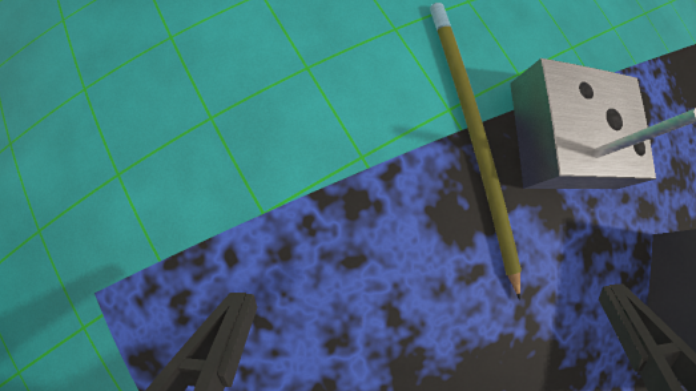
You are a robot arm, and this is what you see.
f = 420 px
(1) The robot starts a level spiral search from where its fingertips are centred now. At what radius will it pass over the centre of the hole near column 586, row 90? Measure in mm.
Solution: 125
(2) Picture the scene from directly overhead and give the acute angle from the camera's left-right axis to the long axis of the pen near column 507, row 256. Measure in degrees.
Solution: 76
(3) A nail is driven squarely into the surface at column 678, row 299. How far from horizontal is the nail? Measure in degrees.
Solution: 0
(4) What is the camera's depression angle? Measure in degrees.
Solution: 78
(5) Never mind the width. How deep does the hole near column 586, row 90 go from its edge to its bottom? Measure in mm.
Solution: 5
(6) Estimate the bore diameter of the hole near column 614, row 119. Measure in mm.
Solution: 11
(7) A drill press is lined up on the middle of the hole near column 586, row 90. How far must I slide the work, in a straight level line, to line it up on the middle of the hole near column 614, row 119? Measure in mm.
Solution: 20
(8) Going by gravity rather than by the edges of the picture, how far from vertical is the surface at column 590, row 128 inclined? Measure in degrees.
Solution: 90
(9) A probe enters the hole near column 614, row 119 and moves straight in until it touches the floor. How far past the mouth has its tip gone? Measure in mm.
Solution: 6
